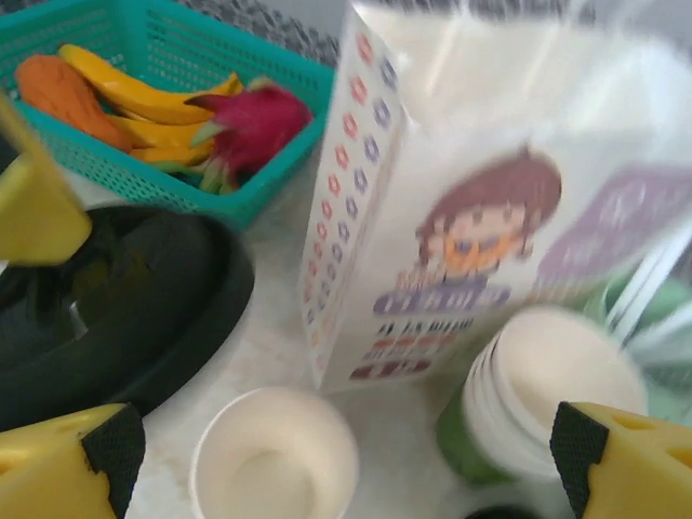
<question>After giving the photo a quarter turn to the left, is the gripper above or below the cup?
A. above
B. below</question>
<answer>A</answer>
<question>From the camera's perspective, if the gripper moves sideways to knock the cup aside, is the gripper side closest to the cup its right or left?
A. left
B. right</question>
<answer>A</answer>
